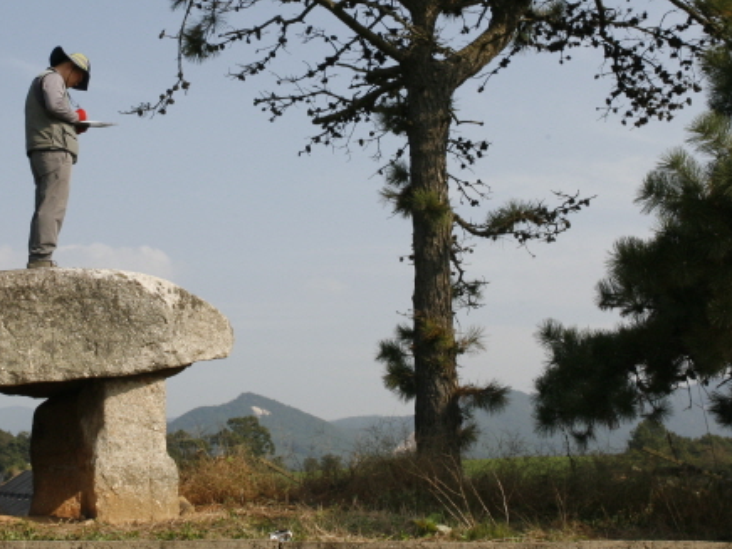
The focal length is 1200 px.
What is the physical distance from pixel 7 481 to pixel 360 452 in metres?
3.13

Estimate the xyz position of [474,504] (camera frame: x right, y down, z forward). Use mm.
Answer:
(747, 1622, 8917)

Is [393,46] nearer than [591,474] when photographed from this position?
No

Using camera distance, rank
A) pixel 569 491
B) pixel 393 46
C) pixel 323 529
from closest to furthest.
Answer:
1. pixel 323 529
2. pixel 569 491
3. pixel 393 46

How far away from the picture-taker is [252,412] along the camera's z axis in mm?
15087

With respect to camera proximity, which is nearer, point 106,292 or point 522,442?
point 106,292

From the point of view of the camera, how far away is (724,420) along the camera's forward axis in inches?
347

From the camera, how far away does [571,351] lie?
28.5 feet

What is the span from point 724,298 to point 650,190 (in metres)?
0.78

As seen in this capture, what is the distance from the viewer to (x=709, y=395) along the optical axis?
876 cm

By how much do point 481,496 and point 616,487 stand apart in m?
0.94

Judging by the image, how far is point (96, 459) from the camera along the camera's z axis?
8.41 m

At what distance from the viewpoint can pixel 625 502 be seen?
8.61 metres

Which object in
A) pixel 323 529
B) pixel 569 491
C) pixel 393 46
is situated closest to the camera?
pixel 323 529

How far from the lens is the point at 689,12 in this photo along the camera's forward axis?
11519 millimetres

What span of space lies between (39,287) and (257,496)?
8.79 ft

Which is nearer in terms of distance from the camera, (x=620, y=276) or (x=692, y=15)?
(x=620, y=276)

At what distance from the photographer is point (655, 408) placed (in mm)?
8680

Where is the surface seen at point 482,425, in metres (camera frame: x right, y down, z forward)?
(0.99, 1.29, 10.79)

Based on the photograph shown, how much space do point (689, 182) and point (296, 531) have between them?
3.23m

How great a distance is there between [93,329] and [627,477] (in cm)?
398

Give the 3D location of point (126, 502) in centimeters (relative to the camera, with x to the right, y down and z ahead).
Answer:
(-168, 159, 843)

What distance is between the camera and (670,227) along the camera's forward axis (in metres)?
7.84
